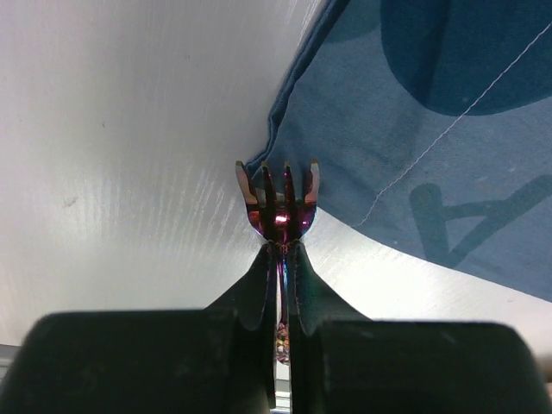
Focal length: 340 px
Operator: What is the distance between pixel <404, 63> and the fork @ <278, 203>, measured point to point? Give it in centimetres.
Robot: approximately 6.0 centimeters
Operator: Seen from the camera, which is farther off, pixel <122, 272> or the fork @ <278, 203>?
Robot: pixel <122, 272>
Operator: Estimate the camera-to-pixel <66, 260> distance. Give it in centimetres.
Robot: approximately 15.5 centimeters
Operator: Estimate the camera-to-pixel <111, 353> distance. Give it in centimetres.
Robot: approximately 3.2 centimeters
